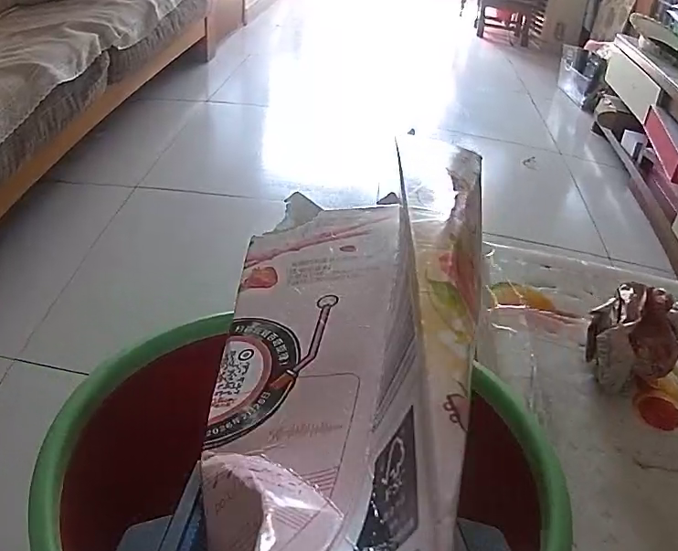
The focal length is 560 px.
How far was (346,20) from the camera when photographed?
288.9cm

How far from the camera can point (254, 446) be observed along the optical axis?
99 millimetres

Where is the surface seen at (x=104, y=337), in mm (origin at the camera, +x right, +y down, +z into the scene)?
(-409, 102, 920)

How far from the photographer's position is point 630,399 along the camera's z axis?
33.1cm

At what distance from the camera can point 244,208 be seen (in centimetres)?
127.5

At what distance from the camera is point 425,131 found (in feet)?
5.70

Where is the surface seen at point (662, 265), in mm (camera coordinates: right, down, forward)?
(849, -48, 1309)

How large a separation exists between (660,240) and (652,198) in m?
0.13

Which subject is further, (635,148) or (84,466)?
(635,148)

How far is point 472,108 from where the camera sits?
77.54 inches

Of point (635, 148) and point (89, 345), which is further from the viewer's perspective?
point (635, 148)

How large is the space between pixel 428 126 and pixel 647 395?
1540mm

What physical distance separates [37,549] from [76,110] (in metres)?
1.15

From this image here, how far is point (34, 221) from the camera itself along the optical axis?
1.18 metres

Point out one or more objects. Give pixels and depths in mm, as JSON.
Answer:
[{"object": "waste bin", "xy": [59, 458], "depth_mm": 220}, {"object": "flattened Pocky box", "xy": [315, 458], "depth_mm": 93}, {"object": "crumpled foil wrapper", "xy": [635, 339], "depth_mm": 332}]

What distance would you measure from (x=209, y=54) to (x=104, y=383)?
215.0cm

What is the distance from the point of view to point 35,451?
72.1 centimetres
